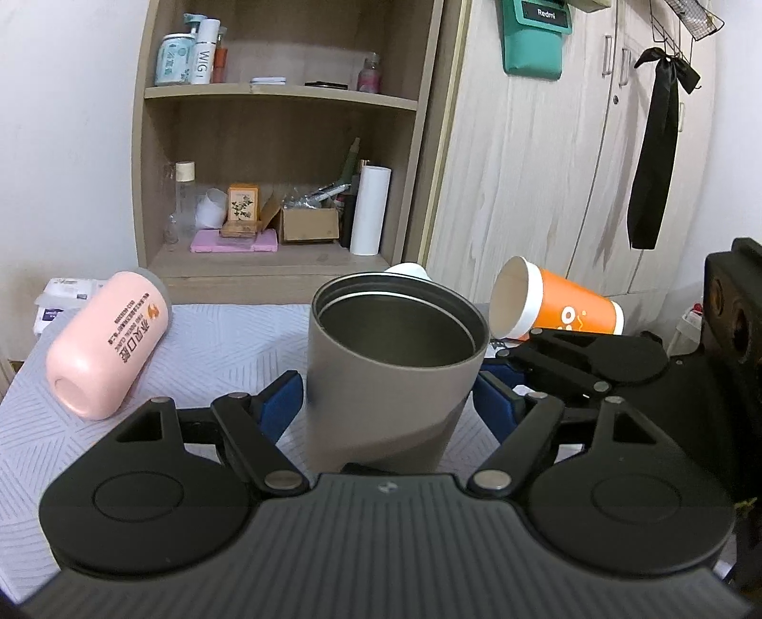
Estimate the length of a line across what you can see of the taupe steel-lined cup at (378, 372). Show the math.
Real size ≈ 6.3 cm
Opposite edges: (307, 372), (477, 372)
Size in pixels = 477 - 307 = 170 px
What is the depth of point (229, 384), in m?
0.22
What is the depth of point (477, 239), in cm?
63.3
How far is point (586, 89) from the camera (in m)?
0.54
